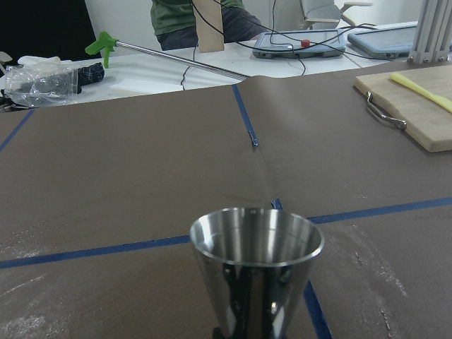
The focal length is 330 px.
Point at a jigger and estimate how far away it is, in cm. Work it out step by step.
Pixel: (265, 292)
Edges: (201, 273), (308, 273)
Size in the image = 308 − 201 = 107 px
Actual size ≈ 6.1 cm
Depth = focal length × actual size ÷ size in the image = 330 × 6.1 ÷ 107 = 18.8 cm
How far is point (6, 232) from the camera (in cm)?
36.7
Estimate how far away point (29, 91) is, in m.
0.85
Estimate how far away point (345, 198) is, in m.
0.36
